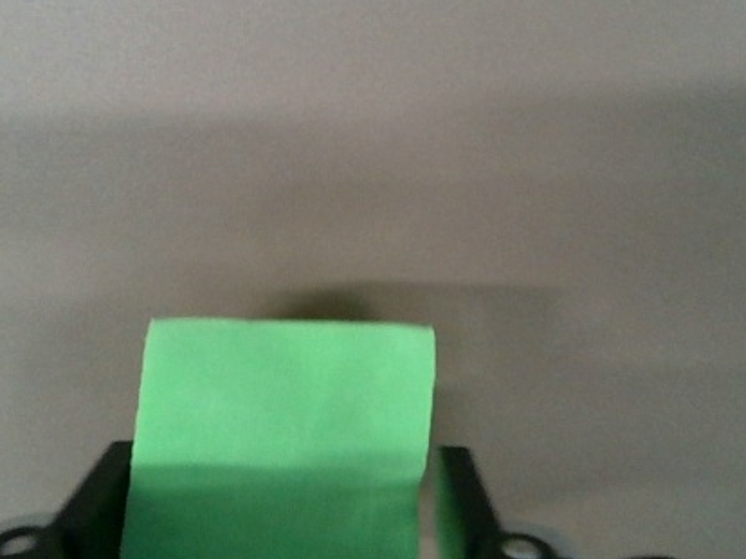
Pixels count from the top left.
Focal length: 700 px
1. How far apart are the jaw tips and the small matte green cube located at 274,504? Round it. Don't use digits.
three centimetres
